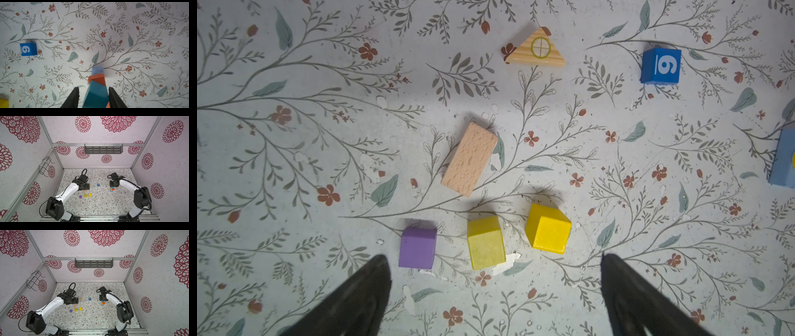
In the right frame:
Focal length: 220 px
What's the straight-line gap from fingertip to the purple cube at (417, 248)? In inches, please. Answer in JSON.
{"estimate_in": 5.4}
